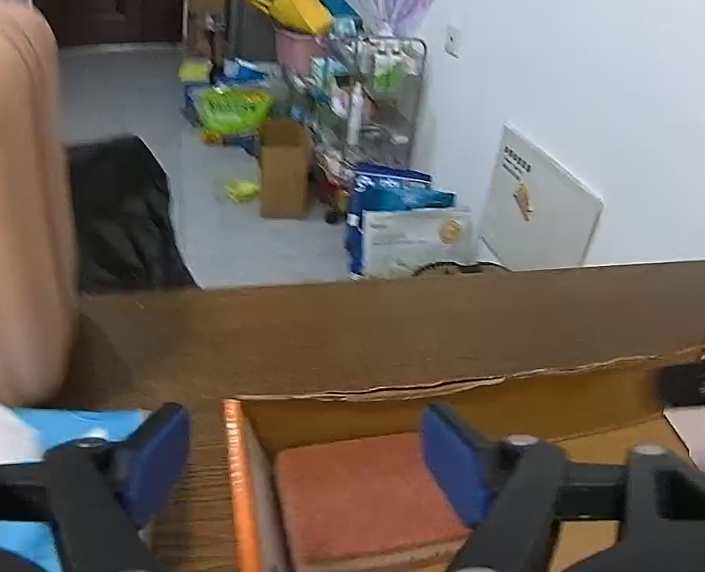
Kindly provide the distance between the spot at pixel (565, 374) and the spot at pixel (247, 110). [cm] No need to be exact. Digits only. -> 236
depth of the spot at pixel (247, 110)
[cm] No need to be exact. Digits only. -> 247
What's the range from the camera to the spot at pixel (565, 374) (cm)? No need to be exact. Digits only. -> 32
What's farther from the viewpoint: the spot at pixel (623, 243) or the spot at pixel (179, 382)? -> spot at pixel (623, 243)
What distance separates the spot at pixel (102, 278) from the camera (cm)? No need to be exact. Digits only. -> 94
